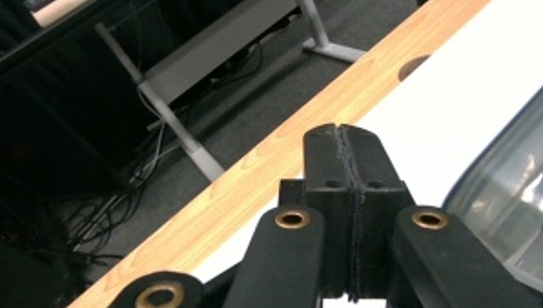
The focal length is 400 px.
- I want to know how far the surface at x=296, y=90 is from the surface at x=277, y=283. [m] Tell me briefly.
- Estimated: 1.69 metres.
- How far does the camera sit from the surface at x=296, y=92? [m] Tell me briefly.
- I'd say 1.70 metres.
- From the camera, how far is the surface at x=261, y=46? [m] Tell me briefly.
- Maybe 2.19 metres.
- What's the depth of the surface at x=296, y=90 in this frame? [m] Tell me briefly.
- It's 1.72 metres away.
